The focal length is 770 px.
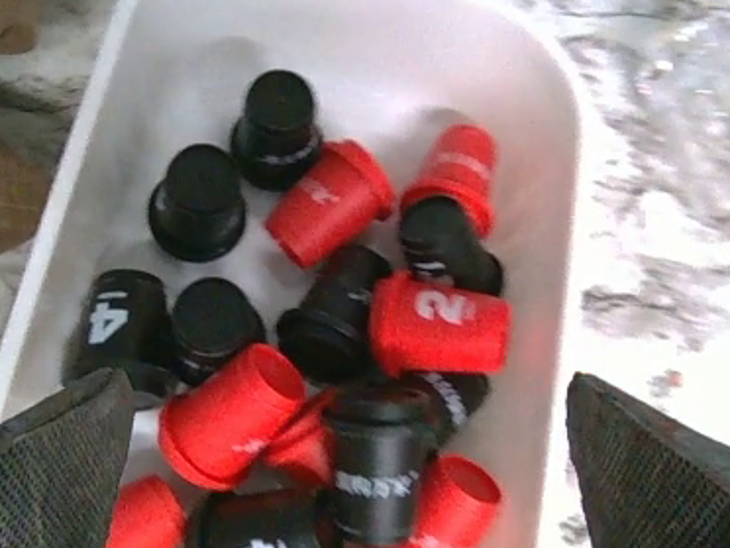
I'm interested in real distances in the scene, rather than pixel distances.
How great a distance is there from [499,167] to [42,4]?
0.194 meters

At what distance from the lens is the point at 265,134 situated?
0.265 m

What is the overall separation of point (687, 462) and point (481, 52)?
218 millimetres

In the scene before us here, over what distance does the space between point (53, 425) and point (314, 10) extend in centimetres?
21.3

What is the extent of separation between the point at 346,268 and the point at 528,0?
17.1 cm

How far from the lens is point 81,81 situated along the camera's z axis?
0.982 ft

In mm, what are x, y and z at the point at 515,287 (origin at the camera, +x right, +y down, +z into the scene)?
(54, 5, 278)

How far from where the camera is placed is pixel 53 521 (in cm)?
11.2

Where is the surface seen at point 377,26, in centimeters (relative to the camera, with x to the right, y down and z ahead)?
(0.5, -9.2, 28.9)

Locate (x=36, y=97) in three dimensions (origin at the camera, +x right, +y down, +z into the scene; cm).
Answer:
(-12.6, -6.8, 29.4)

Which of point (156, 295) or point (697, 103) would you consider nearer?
point (156, 295)

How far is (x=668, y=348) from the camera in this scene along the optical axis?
0.319m

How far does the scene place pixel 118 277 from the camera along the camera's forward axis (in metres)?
0.253

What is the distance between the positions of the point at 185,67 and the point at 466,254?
0.424 feet

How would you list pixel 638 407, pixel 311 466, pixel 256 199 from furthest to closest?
1. pixel 256 199
2. pixel 311 466
3. pixel 638 407

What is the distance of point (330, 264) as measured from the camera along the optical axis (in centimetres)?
27.4

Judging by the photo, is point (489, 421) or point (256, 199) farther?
point (256, 199)

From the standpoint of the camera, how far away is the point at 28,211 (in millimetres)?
236

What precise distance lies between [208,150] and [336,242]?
0.182 ft

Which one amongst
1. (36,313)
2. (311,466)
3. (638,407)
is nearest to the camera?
(638,407)

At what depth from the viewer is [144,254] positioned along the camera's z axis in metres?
0.280

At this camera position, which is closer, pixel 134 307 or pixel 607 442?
pixel 607 442

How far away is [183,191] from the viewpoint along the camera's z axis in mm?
249
